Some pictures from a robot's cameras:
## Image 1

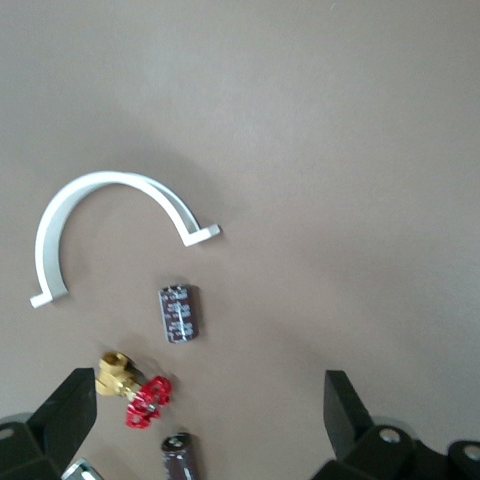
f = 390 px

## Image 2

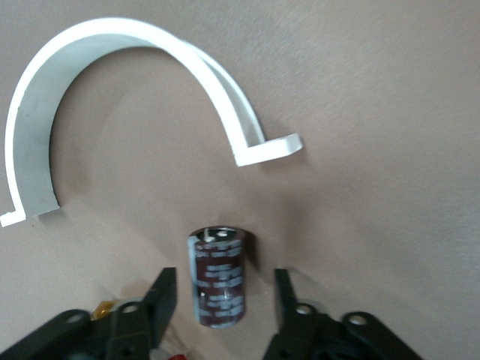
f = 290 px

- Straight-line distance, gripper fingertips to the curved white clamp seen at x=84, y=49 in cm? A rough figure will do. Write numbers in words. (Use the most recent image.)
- Sixteen centimetres
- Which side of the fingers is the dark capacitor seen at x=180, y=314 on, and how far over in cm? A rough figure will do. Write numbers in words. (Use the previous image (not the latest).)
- Four centimetres to the left
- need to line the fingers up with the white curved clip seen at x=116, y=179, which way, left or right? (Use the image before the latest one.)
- Left
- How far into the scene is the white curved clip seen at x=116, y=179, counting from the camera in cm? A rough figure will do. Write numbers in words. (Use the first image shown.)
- Thirty-four centimetres
